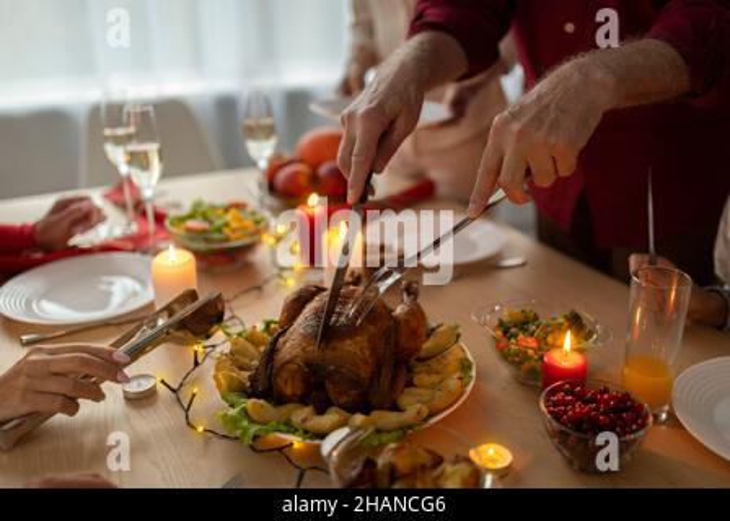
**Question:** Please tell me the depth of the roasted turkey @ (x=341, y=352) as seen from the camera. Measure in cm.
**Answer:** Approx. 144.2 centimeters.

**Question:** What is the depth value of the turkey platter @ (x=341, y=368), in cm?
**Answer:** Approx. 144.0 centimeters.

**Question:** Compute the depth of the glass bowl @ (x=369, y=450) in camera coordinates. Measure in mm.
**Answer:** Approx. 1358 millimeters.

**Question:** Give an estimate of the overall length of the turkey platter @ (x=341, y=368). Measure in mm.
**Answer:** Approx. 329 millimeters.

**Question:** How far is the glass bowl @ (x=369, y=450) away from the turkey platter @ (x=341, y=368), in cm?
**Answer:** Approx. 12.6 centimeters.

